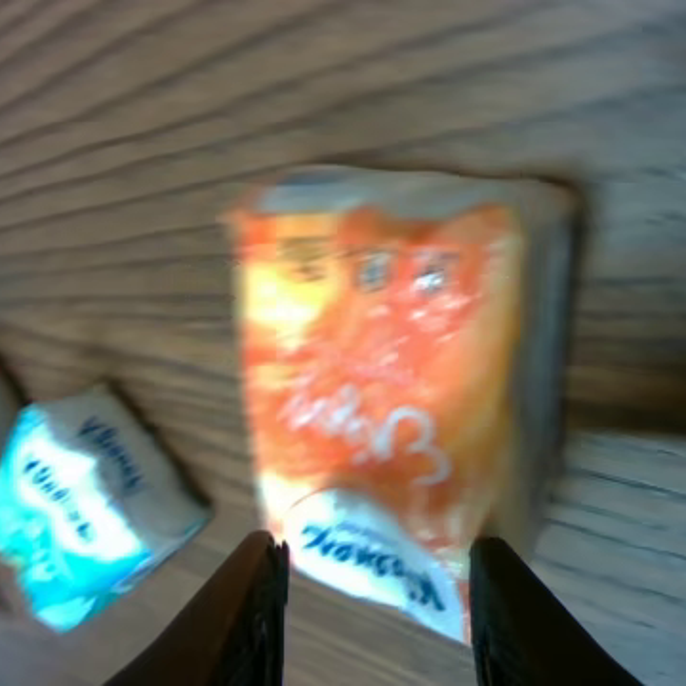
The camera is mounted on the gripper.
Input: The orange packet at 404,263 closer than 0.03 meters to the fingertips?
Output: no
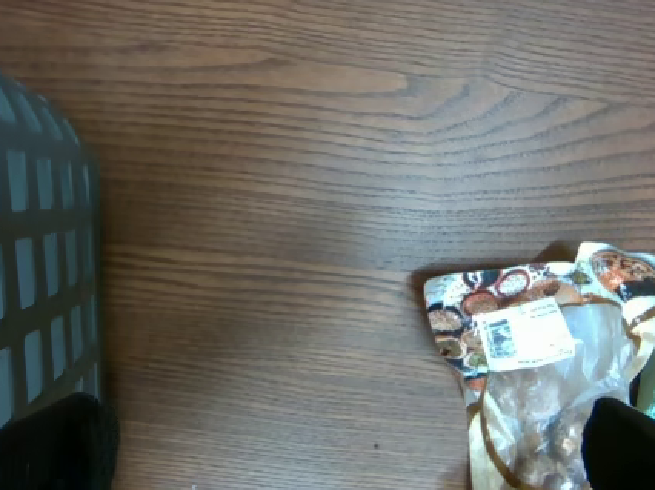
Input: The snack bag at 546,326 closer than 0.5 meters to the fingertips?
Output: yes
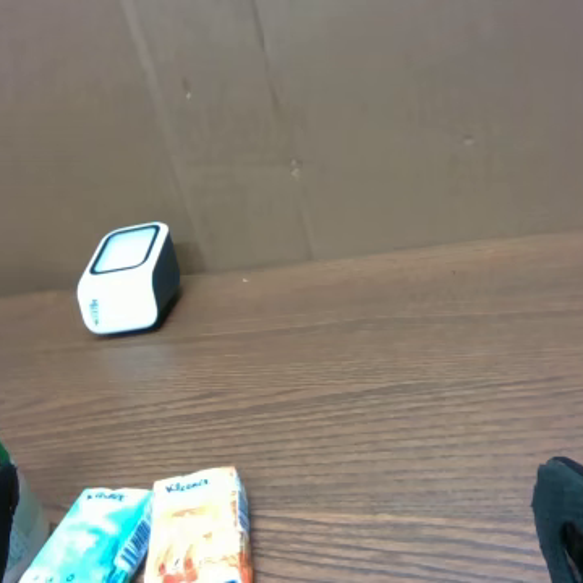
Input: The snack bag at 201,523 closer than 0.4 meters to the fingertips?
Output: yes
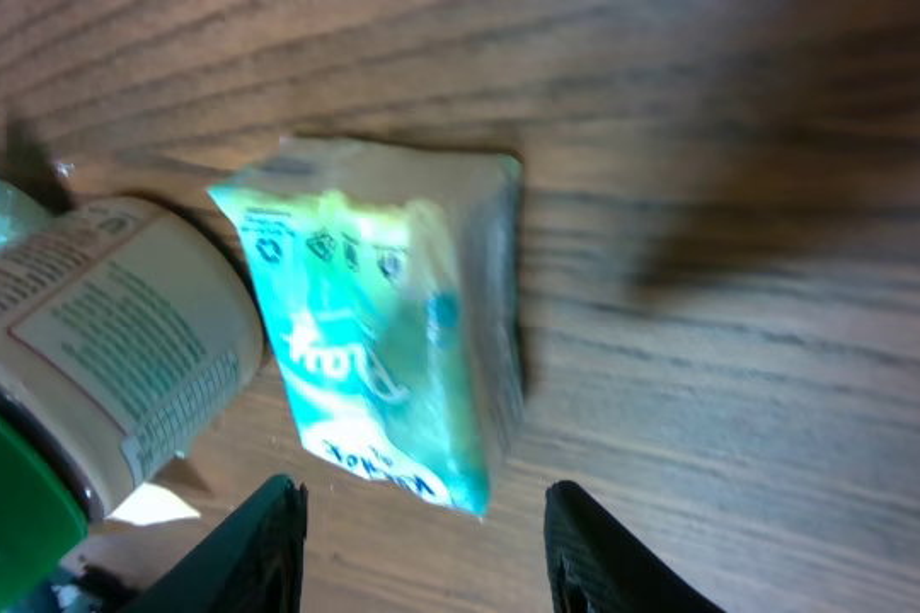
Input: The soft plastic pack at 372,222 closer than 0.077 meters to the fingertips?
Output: yes
